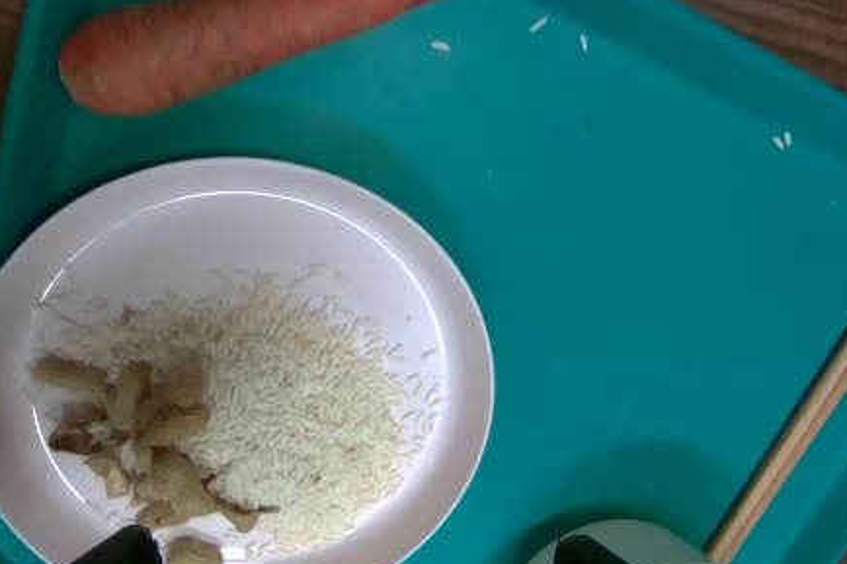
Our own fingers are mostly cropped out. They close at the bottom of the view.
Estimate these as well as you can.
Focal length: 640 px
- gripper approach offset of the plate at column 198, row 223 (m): 0.138
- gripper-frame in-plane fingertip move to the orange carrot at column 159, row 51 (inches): 2.1 left / 2.6 up
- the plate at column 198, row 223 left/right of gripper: left
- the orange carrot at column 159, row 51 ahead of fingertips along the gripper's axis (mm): 118
